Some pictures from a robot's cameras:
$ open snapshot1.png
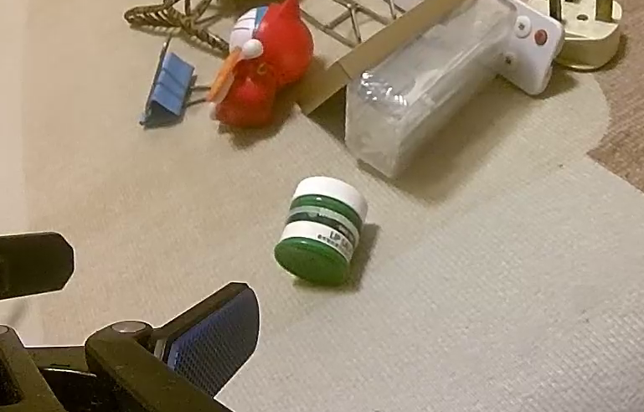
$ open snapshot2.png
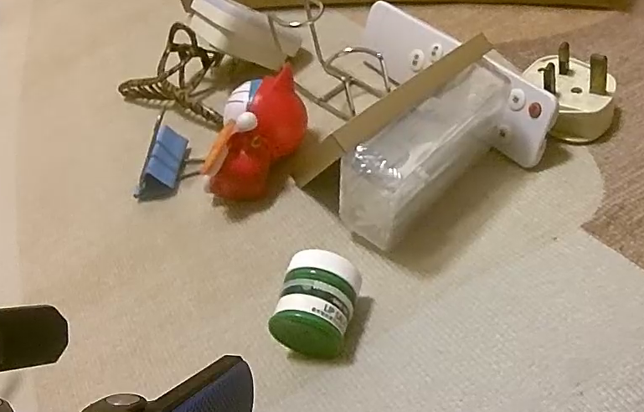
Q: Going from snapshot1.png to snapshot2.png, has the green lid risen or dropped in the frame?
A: Dropped
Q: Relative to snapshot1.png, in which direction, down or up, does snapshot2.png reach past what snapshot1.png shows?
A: Up
